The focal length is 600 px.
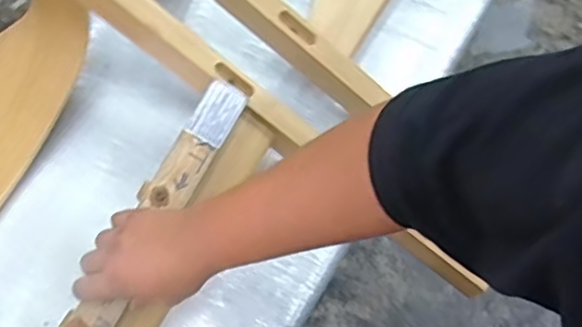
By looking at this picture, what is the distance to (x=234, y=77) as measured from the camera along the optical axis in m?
0.70

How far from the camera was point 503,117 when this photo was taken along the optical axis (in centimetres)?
33.2

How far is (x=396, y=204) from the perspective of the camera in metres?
0.42

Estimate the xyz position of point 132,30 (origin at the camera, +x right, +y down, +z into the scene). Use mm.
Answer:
(-182, -150, 689)

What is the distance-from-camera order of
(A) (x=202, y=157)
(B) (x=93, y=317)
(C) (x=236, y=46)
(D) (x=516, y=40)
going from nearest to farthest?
(B) (x=93, y=317) < (A) (x=202, y=157) < (C) (x=236, y=46) < (D) (x=516, y=40)

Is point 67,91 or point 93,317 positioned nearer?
point 93,317

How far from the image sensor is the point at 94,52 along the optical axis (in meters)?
0.85

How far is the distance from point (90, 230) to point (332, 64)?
0.36 metres

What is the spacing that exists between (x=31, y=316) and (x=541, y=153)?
0.61 m

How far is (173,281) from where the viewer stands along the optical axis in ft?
1.74

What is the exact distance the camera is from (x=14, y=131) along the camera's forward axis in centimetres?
76.6

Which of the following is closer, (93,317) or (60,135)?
(93,317)

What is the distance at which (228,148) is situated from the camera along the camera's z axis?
2.315 ft

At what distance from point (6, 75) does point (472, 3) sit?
0.66 m

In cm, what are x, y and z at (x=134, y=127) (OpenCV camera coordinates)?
(-20.8, -4.7, 79.4)

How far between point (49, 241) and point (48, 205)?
49mm

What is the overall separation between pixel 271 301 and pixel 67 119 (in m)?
0.37

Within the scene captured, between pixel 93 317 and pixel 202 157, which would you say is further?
pixel 202 157

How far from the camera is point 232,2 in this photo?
2.385 feet

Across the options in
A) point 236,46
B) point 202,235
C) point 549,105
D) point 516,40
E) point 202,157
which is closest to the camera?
point 549,105

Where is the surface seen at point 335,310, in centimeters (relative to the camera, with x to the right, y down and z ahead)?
(10.4, 35.0, 142.4)

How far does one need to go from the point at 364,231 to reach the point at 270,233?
0.08m

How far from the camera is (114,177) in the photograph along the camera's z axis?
76.4 cm
